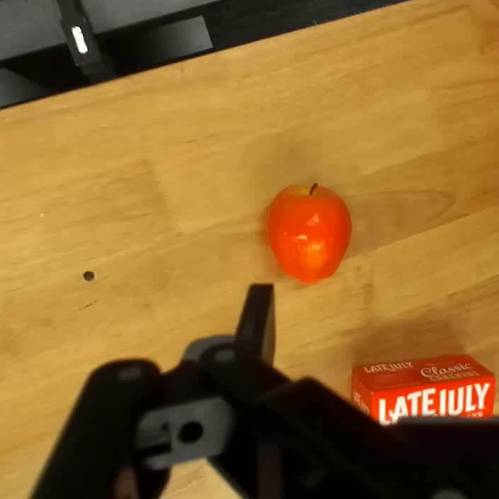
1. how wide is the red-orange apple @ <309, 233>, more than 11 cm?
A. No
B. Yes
A. No
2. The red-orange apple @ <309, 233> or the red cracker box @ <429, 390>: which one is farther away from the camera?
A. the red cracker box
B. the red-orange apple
A. the red cracker box
